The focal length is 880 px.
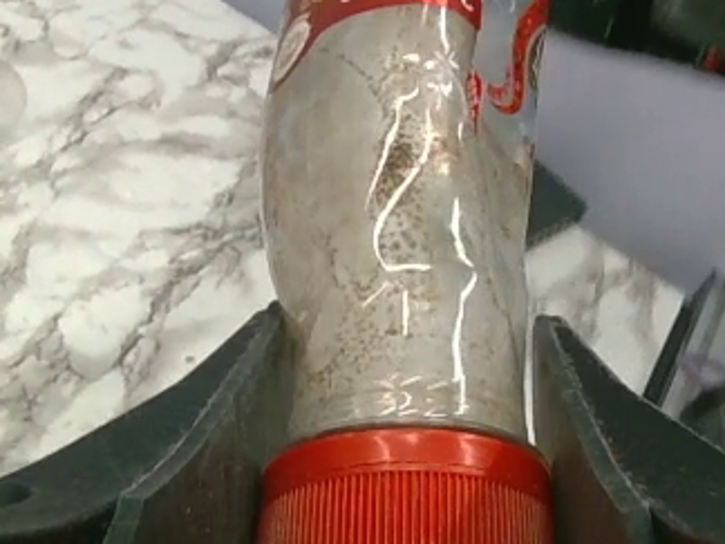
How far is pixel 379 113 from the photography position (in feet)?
0.43

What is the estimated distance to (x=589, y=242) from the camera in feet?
2.65

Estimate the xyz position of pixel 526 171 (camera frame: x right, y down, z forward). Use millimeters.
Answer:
(28, -17, 147)

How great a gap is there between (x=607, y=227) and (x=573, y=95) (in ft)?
0.46

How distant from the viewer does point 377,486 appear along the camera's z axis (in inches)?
4.11

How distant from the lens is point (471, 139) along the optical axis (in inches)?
5.22

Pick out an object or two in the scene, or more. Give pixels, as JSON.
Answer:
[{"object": "clear red-capped bottle", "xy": [403, 191]}]

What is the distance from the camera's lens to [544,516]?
11.0 centimetres

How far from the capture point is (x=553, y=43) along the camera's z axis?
0.78 m

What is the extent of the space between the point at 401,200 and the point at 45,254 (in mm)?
533

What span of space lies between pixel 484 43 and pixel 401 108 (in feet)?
0.07

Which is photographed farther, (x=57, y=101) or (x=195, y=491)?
(x=57, y=101)

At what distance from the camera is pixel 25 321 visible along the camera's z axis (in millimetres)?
571

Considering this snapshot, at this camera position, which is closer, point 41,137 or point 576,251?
point 41,137

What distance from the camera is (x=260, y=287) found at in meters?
0.65

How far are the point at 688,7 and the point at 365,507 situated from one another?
0.383ft

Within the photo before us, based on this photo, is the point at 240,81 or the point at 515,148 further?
the point at 240,81

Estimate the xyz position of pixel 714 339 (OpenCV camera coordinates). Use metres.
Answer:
(0.316, 0.060, 0.760)
